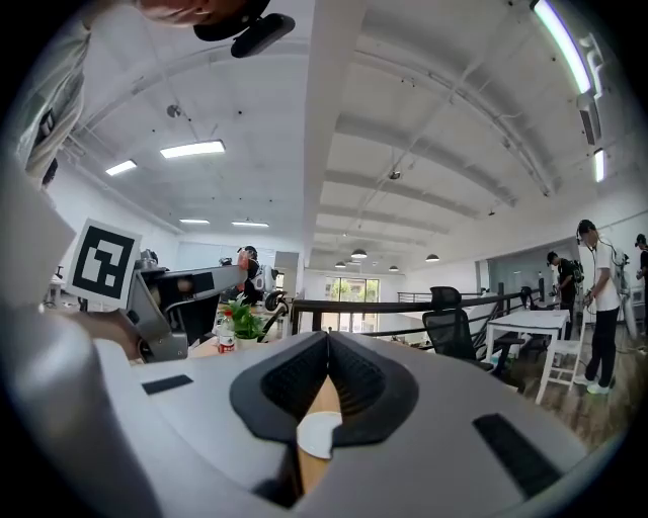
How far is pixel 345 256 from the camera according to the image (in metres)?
6.93

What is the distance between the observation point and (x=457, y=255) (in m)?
4.70

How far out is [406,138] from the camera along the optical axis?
2.08 m

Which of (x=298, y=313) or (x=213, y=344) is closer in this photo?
(x=213, y=344)

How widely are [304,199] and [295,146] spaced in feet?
5.46

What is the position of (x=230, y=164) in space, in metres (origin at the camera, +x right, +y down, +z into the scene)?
(-2.210, -2.180, 2.906)

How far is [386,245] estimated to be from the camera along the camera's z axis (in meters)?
6.46

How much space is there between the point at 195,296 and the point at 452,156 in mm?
3861

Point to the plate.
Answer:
(316,435)

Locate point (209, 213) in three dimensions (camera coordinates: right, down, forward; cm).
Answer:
(-451.4, -170.9, 500.0)

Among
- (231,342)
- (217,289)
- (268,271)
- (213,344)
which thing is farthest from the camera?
(268,271)

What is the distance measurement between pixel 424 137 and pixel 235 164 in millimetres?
3910

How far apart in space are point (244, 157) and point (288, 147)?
1.05m

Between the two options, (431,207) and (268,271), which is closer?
(268,271)

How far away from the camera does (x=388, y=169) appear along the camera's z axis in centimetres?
296.9

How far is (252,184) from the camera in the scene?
3693mm

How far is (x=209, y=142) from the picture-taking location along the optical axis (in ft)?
4.73

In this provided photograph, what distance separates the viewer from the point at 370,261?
6910 mm
